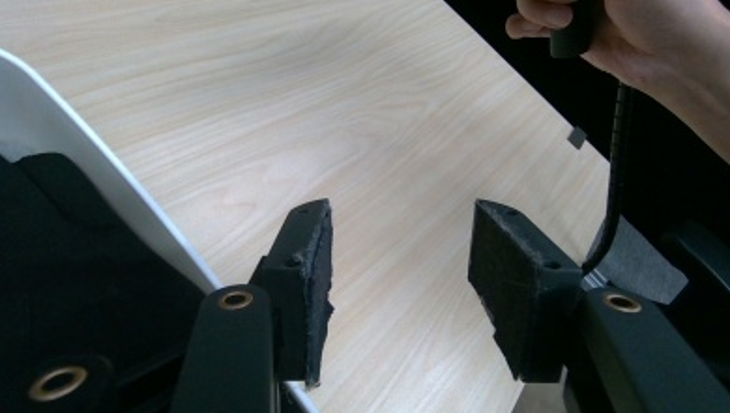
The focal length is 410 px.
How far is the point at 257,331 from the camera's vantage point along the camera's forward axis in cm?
6.1

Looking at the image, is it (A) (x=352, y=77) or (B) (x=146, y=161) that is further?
(A) (x=352, y=77)

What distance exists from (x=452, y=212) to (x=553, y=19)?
0.179 metres

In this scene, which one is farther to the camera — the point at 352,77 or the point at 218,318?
the point at 352,77

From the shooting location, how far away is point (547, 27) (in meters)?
0.254

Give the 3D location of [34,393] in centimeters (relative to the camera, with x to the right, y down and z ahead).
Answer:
(-4.1, 2.3, 5.1)

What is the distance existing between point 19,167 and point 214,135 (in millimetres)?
154

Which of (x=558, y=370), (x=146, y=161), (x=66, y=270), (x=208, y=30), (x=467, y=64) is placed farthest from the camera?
(x=467, y=64)

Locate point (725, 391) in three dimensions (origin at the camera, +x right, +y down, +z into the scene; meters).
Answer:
(0.045, 0.023, 0.050)

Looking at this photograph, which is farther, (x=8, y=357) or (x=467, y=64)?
(x=467, y=64)

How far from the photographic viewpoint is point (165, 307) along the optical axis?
0.481 feet

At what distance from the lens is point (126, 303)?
0.464 feet

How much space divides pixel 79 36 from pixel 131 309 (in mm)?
263

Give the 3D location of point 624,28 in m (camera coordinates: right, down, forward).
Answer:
(0.148, -0.102, 0.230)

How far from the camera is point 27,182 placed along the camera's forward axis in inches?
6.12

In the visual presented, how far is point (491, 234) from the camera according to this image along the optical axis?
0.092 meters

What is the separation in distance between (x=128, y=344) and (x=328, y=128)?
0.258 meters

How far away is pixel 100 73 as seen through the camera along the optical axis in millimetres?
292

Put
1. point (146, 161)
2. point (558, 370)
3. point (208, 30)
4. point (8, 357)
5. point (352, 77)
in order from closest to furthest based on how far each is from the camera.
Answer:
point (558, 370), point (8, 357), point (146, 161), point (208, 30), point (352, 77)

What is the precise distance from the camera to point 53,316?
0.428 ft

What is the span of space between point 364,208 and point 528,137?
0.274 m

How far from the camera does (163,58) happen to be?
0.324m

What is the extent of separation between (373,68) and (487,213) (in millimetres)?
373
